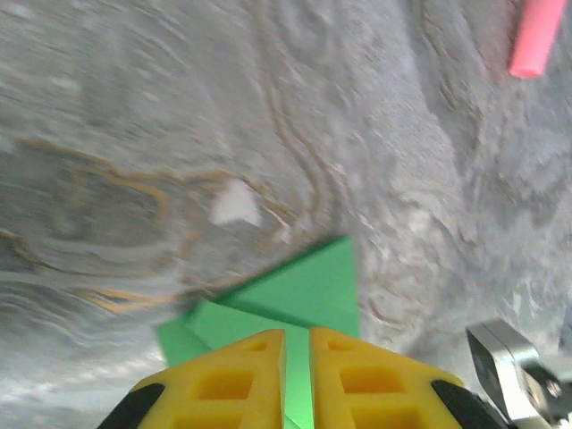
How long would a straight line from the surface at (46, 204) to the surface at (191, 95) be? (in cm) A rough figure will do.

6

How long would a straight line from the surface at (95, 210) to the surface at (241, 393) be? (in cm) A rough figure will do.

7

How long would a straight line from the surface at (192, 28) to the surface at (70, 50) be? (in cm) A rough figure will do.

4

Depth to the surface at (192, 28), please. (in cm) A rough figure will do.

11

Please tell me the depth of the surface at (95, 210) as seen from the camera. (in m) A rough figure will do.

0.10

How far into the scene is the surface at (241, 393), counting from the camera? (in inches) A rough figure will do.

3

